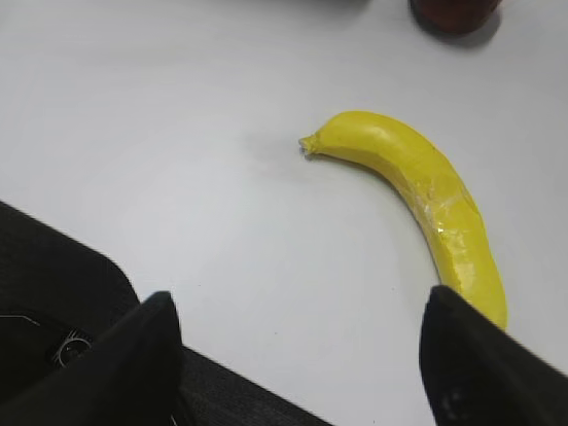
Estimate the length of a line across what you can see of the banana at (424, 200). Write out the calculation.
True size ≈ 13.2 cm
Opposite edges: (334, 116), (496, 268)
Apparent size = sqrt((496 - 334)^2 + (268 - 116)^2) = 222 px
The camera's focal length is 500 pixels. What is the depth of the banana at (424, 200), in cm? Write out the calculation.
Depth = focal length * true size / apparent size = 500 * 13.2 / 222 = 29.7 cm
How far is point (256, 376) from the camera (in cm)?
29.0
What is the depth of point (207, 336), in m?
0.294
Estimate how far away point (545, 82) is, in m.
0.363
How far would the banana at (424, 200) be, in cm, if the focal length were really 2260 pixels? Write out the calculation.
Depth = focal length * true size / apparent size = 2260 * 13.2 / 222 = 134.4 cm
